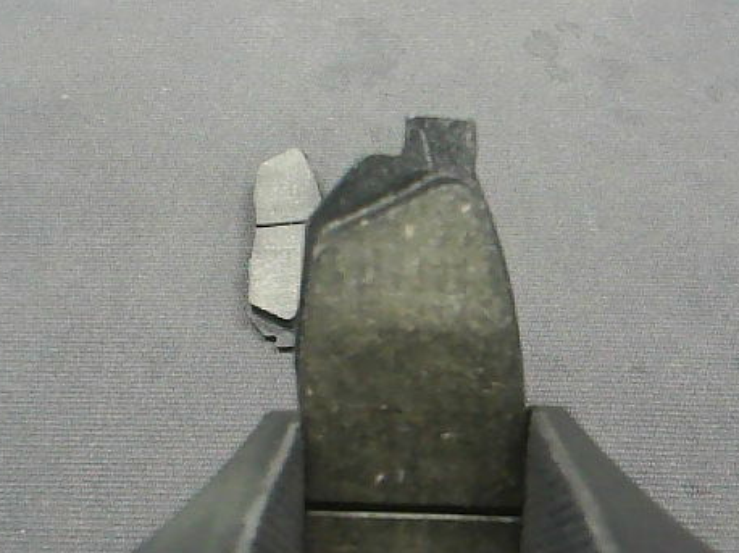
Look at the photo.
### Would you say pixel (160, 292) lies more than 40 inches from where the camera is? Answer yes or no.
no

### Would you say pixel (368, 229) lies more than 2 inches from where the camera is? Answer yes or no.
yes

### Would you say pixel (200, 124) lies more than 23 inches from where the camera is? Answer yes or no.
no

### Would you say pixel (271, 208) lies more than 30 inches from where the camera is? Answer yes or no.
no

### Would you say pixel (530, 469) lies more than 6 inches from where the camera is? Answer yes or no.
no

